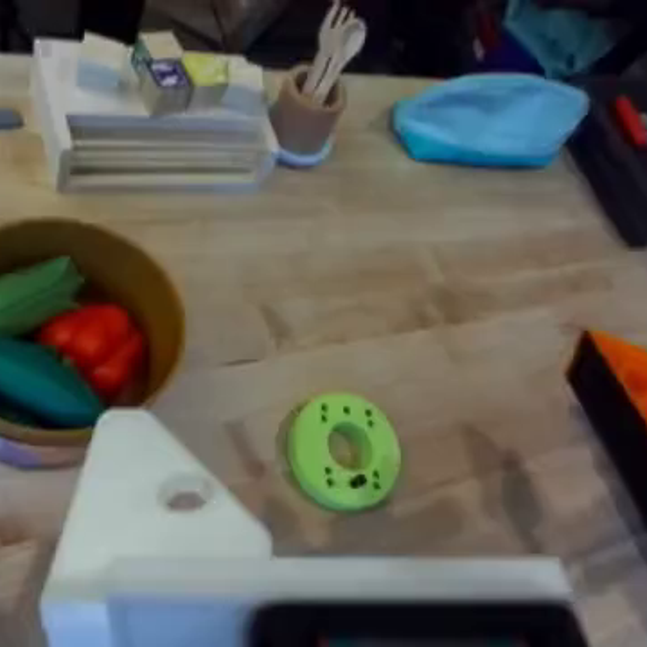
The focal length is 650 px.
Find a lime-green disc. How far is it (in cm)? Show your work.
Position in the image: (349, 487)
Opposite edges: (343, 394), (343, 511)
Size in pixels = 511 - 394 = 117 px
Actual size: about 8.7 cm
Depth = focal length * actual size / size in pixels = 650 * 8.7 / 117 = 48.3 cm
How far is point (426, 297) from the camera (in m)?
0.613
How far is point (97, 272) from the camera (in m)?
0.427
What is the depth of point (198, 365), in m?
0.492
